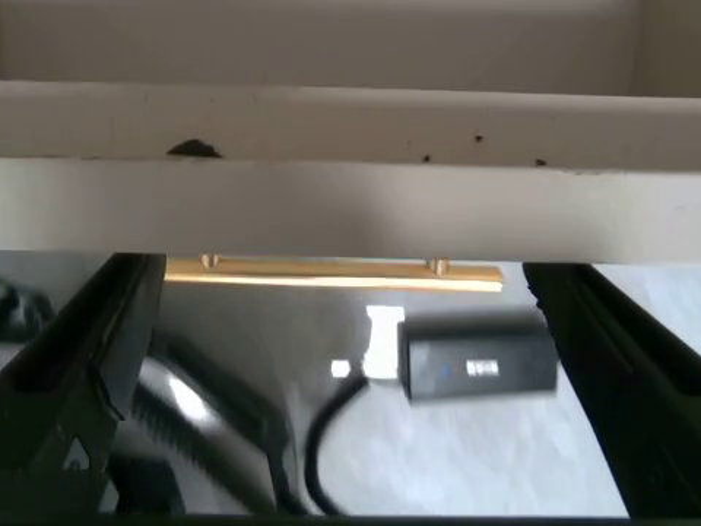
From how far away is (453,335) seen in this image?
0.660m

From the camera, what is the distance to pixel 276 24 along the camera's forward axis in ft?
0.823

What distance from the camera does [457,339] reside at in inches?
25.99

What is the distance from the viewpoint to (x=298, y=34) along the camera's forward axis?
251mm

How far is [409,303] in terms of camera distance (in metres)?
0.658

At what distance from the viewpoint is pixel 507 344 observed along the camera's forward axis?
67.0 centimetres

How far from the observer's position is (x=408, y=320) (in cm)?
65.7

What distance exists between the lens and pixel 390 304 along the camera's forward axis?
2.145 feet
